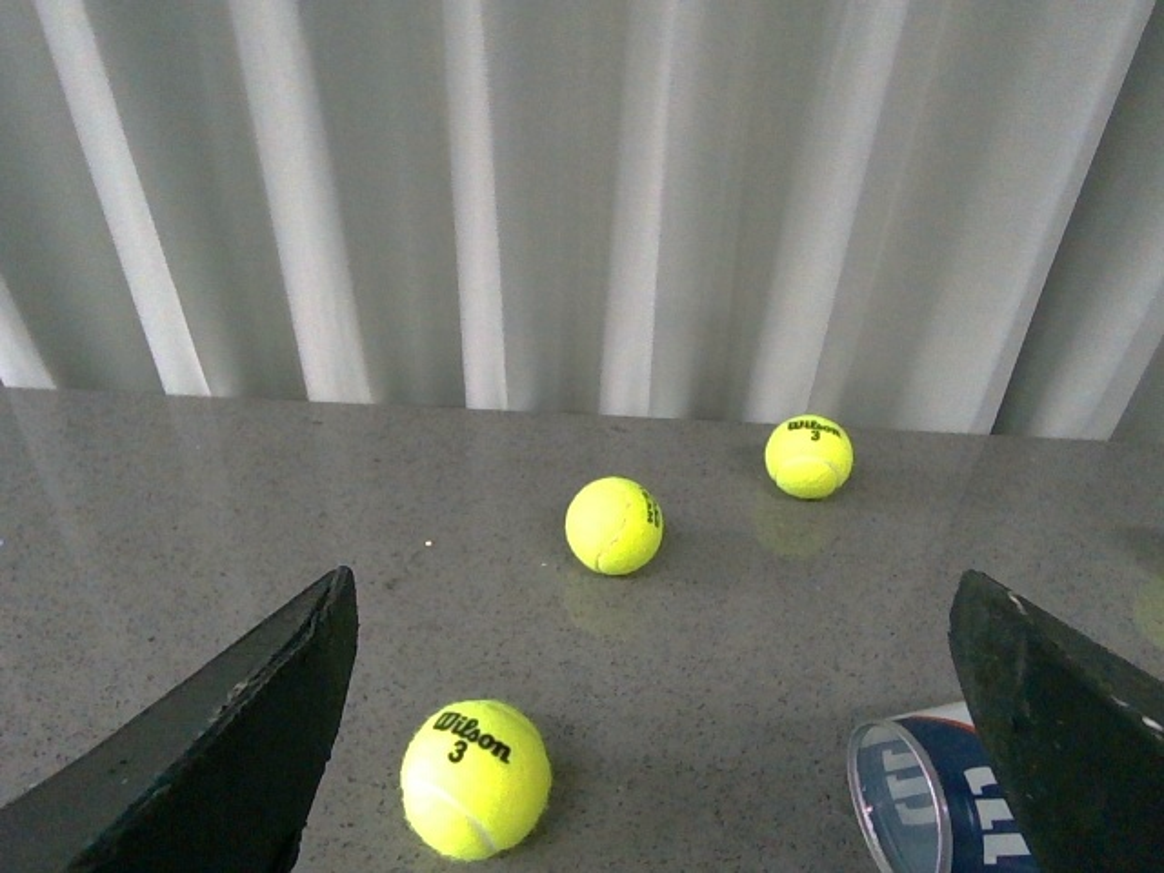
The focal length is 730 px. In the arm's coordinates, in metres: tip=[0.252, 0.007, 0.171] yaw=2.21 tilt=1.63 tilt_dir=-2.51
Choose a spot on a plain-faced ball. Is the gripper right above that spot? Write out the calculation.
Plain-faced ball: at (617, 524)
Spot straight below the gripper: below the picture
Gap right in the picture ≈ 0.022 m
Gap up in the picture ≈ 0.326 m
Picture right, in the arm's axes = (cos(yaw), sin(yaw)) = (cos(2.21), sin(2.21)) = (-0.597, 0.803)
Picture up, in the arm's axes = (-sin(yaw), cos(yaw)) = (-0.803, -0.597)
Move = gap right · picture right + gap up · picture up = 0.022 · (-0.597, 0.803) + 0.326 · (-0.803, -0.597) = (-0.275, -0.177) m
Goal = tip + move = (0.252, 0.007) + (-0.275, -0.177) = (-0.023, -0.170) m
Distance to move = √((-0.275)² + (-0.177)²) = 0.327 m
Lined up (within 0.02 m)? 0.327 ≥ 0.02, so no
